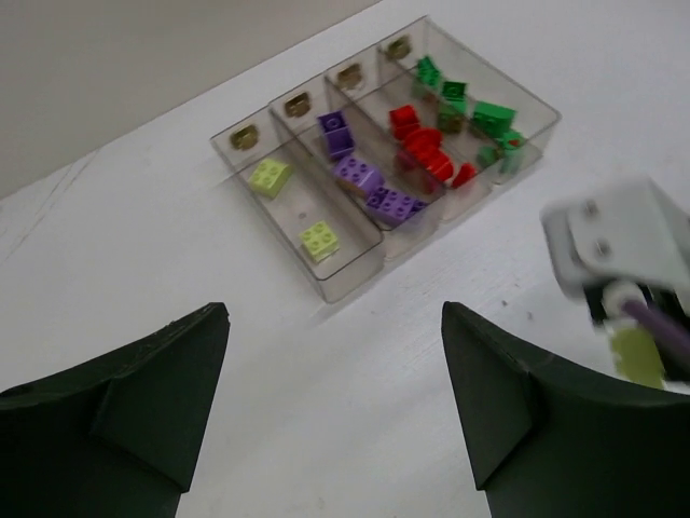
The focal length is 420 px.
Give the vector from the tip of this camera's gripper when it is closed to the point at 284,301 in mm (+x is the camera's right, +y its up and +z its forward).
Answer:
(-62, -22, 298)

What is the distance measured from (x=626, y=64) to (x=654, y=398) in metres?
0.649

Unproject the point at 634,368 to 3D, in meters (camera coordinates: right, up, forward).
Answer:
(0.192, -0.069, 0.280)

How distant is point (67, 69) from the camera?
0.485 meters

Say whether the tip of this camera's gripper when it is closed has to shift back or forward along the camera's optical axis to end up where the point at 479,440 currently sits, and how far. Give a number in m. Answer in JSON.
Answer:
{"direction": "back", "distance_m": 0.043}

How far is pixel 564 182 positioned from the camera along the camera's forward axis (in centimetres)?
47.8

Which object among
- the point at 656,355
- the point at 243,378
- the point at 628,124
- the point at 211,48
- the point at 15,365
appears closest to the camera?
the point at 656,355

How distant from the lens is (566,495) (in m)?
0.068

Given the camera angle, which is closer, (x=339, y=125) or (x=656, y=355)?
(x=656, y=355)

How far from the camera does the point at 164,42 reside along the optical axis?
1.721 feet

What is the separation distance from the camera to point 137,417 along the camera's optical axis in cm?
8.7

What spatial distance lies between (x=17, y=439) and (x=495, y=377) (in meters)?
0.087

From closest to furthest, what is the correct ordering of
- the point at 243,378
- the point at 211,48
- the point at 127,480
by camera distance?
1. the point at 127,480
2. the point at 243,378
3. the point at 211,48

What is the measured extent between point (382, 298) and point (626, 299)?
28.0cm

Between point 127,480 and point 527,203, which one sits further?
point 527,203

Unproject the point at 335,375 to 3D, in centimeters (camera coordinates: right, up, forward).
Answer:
(-1.2, -10.6, 40.7)

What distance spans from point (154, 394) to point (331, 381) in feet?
1.059

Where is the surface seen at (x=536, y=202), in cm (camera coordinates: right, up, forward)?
(21.1, 7.0, 47.1)

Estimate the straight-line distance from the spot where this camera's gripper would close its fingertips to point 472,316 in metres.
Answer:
0.050

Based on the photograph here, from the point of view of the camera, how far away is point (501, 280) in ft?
1.424

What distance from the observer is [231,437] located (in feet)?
1.283

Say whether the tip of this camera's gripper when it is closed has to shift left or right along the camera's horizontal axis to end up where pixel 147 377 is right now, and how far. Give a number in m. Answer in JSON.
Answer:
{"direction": "left", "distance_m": 0.038}

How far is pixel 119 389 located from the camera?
0.081m

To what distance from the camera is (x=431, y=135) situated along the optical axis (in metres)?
0.492

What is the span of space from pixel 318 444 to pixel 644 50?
642 mm

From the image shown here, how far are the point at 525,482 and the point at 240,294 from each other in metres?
0.406
